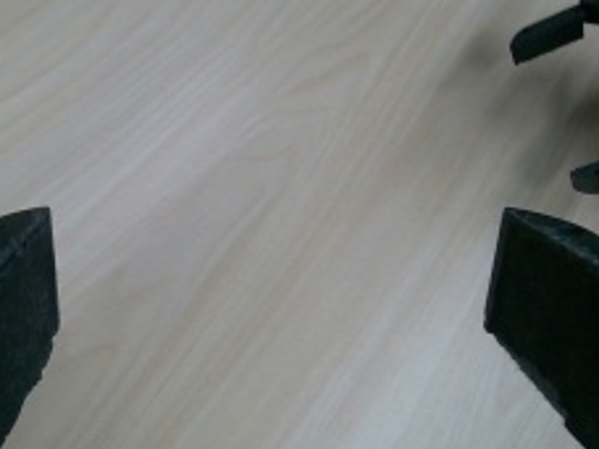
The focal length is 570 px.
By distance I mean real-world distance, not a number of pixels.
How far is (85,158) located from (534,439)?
10.45 inches

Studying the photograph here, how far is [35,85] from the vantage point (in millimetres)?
294

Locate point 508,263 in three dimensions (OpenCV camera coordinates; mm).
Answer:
(34, 6, 100)

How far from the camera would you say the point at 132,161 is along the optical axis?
293 millimetres

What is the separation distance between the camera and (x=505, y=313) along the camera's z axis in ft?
0.33

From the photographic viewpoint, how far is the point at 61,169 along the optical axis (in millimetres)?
279

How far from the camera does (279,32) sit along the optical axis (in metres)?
0.36

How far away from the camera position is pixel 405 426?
0.28 m

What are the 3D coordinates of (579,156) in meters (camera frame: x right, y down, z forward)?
(0.178, -0.045, 0.392)

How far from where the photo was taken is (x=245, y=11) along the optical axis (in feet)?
1.18

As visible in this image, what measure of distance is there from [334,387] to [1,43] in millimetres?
256

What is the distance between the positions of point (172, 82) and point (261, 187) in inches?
3.22

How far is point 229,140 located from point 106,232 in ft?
0.29

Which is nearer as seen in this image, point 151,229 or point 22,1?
point 151,229

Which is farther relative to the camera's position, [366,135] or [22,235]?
[366,135]

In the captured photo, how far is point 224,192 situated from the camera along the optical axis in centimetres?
30.2

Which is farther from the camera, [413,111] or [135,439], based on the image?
[413,111]

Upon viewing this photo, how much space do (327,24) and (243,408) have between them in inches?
9.74

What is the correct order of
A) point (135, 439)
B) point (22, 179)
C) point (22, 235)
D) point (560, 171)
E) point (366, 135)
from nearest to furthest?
1. point (22, 235)
2. point (135, 439)
3. point (22, 179)
4. point (366, 135)
5. point (560, 171)

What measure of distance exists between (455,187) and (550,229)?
0.27 metres

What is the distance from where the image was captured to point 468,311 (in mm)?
318

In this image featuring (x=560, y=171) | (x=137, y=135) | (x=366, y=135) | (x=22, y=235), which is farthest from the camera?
(x=560, y=171)

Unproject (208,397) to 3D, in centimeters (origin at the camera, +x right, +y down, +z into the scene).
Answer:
(-4.2, 7.8, 25.7)
